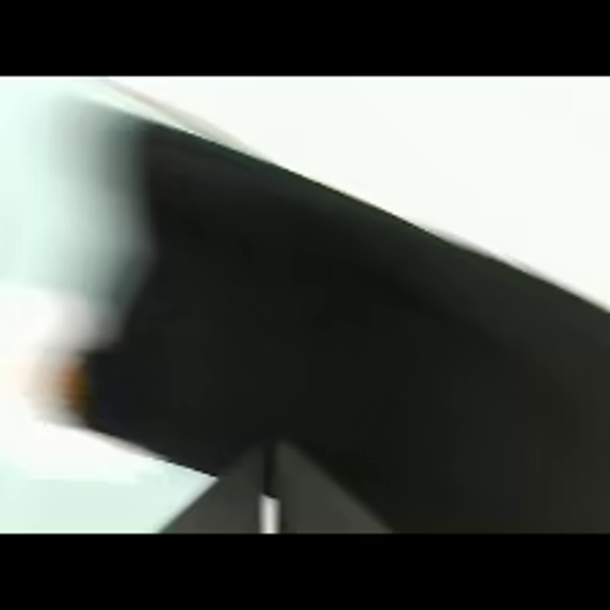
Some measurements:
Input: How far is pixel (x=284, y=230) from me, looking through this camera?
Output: 36.5 cm.
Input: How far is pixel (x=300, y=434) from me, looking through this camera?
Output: 38.3 cm.
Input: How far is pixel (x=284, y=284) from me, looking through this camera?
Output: 37.0 cm.
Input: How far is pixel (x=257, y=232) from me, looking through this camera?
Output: 36.7 cm.
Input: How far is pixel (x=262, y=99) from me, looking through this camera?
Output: 38.7 cm.
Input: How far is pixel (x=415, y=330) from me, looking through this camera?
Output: 37.0 cm.
